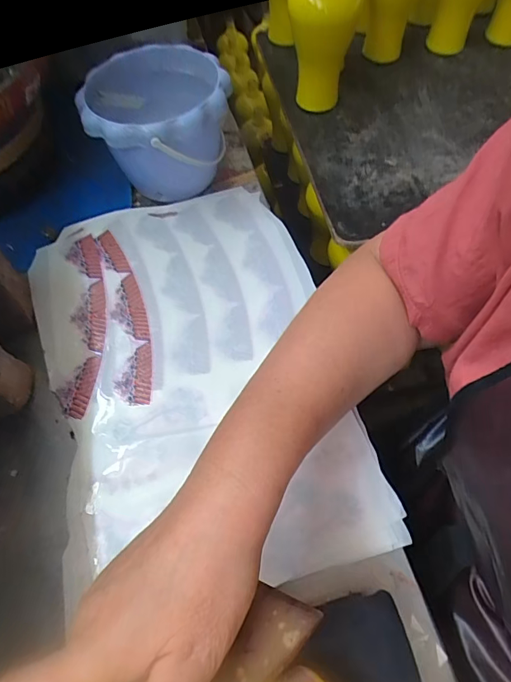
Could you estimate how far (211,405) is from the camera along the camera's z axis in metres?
0.379

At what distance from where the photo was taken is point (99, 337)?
424 mm

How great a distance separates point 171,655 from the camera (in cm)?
17.7

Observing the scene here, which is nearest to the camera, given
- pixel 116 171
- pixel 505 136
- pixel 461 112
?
pixel 505 136

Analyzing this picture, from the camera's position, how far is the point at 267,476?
0.218 meters

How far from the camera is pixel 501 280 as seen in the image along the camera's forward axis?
22.5cm

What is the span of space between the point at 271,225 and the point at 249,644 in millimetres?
391

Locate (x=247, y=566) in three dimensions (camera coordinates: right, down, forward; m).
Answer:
(-0.004, 0.103, 0.198)

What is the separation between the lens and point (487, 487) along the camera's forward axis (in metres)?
0.228

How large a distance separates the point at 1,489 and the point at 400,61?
1.014 metres

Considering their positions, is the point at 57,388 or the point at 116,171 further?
the point at 116,171

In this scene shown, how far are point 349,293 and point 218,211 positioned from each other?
0.257 metres

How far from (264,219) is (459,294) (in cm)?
27.5

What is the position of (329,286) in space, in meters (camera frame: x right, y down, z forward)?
(0.052, -0.039, 0.307)

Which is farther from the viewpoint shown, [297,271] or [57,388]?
[297,271]

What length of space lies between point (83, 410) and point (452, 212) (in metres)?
0.330

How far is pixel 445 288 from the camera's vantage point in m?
0.263

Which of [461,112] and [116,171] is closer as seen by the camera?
[116,171]

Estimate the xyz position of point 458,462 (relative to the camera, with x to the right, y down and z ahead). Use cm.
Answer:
(12.1, 7.2, 26.0)

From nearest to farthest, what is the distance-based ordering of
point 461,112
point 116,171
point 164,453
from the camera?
1. point 164,453
2. point 116,171
3. point 461,112

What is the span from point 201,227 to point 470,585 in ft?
1.337

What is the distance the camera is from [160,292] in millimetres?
447

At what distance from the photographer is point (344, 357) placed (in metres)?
0.270
